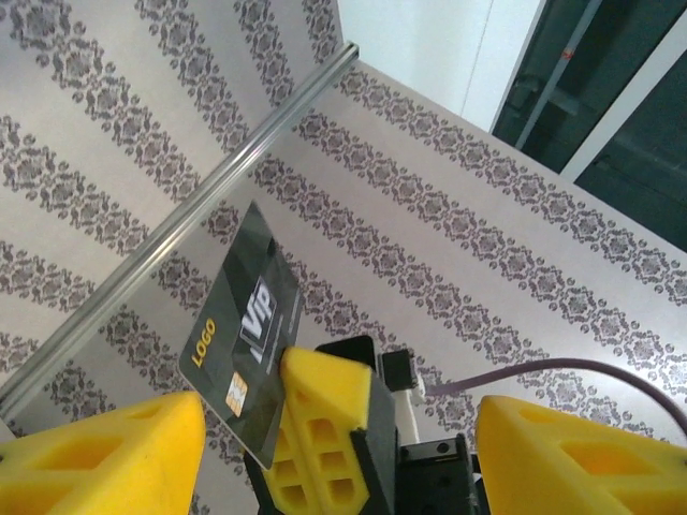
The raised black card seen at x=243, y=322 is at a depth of 13.5 centimeters.
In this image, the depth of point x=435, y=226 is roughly 77.4 centimeters.
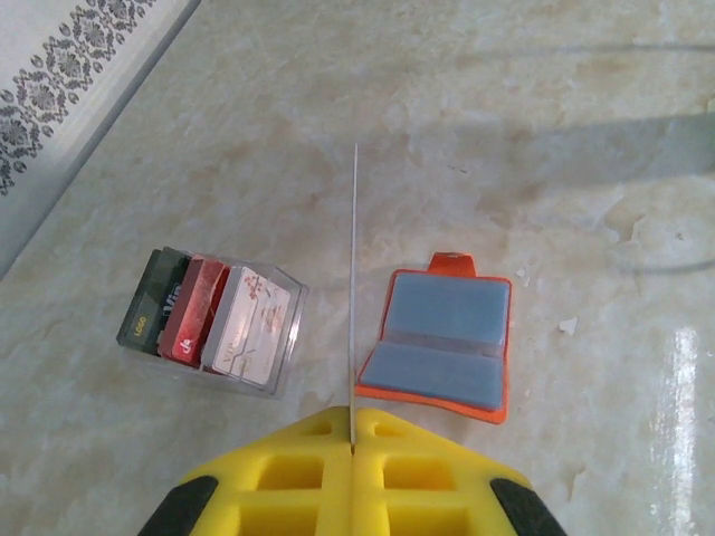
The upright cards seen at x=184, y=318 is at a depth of 34.7 centimeters.
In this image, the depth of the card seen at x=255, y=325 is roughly 36.9 centimeters.
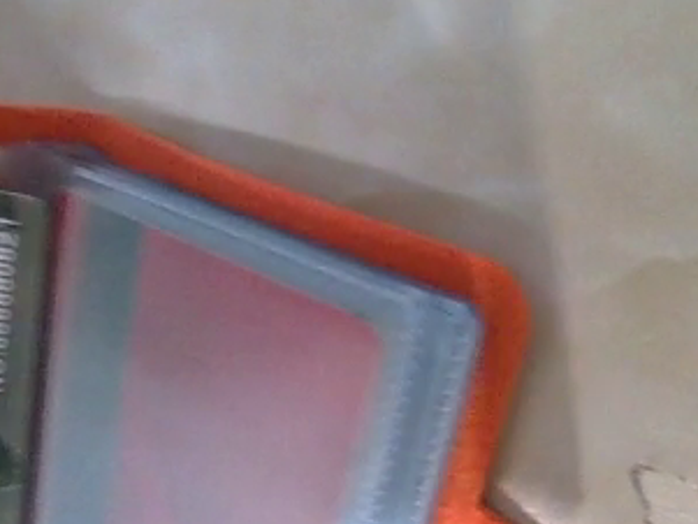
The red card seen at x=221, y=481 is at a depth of 11.5 centimeters.
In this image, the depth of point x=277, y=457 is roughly 11.0 centimeters.
